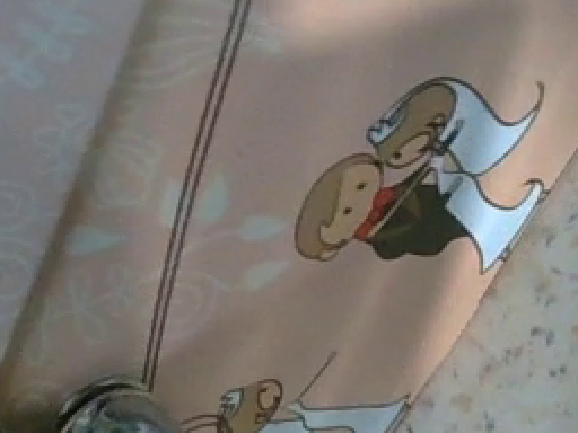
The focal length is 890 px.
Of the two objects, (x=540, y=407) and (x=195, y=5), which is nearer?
(x=195, y=5)

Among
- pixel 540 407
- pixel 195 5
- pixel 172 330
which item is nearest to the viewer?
pixel 195 5

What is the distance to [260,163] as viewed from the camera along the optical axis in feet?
0.304

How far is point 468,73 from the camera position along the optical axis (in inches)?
3.99

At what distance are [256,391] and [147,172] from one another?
0.134 ft

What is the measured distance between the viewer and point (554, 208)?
0.124 meters

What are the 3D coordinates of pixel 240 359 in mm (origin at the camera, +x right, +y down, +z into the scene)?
(-6, 18, 109)

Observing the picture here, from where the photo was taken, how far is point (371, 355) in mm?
123

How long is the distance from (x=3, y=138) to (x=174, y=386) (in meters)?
0.042

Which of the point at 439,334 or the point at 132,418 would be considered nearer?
the point at 132,418

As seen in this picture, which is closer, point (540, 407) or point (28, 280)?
point (28, 280)

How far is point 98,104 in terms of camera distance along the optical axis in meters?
0.078

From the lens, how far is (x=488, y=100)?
4.18 inches

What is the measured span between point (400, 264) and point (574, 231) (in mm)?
24

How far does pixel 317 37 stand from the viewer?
8.7cm

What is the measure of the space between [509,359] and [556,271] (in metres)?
0.014

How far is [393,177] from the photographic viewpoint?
0.105 metres

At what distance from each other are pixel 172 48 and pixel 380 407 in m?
0.073

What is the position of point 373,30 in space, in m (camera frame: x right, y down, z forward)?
(0.008, -0.019, 0.091)

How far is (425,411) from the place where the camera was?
0.443ft

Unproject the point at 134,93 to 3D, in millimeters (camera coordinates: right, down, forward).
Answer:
(-14, -11, 79)

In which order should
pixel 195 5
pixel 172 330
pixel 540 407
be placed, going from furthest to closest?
pixel 540 407 > pixel 172 330 > pixel 195 5

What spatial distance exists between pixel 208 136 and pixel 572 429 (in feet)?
0.211
